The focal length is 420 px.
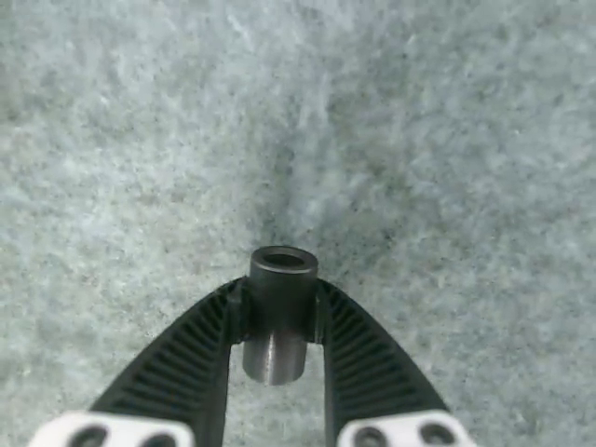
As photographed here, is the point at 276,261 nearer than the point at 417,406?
No

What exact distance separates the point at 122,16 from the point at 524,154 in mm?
126

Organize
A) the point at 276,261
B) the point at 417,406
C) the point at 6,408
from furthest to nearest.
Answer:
the point at 6,408, the point at 276,261, the point at 417,406

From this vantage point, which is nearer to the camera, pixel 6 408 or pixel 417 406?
pixel 417 406

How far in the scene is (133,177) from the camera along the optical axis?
0.441 feet

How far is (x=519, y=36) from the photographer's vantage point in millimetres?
118

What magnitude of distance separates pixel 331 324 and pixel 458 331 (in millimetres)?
52

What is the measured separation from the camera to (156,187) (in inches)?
5.30

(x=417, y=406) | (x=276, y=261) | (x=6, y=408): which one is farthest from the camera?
(x=6, y=408)

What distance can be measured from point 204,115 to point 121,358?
8.8 cm

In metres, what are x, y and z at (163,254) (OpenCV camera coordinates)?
(-0.048, 0.010, 0.139)

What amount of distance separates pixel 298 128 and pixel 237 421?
103 mm

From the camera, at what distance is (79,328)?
145 mm

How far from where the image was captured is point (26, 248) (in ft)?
0.46

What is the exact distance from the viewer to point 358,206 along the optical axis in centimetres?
13.1

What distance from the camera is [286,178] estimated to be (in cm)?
13.1

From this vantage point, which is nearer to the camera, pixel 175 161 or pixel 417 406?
pixel 417 406

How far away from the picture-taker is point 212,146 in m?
0.13

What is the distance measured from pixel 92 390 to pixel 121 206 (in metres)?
0.07

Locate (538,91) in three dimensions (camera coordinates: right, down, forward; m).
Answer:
(0.066, -0.038, 0.121)

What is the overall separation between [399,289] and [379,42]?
7.5 cm

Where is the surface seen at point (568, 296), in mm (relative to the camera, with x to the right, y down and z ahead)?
(81, 23, 131)

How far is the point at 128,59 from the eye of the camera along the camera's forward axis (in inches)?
5.02
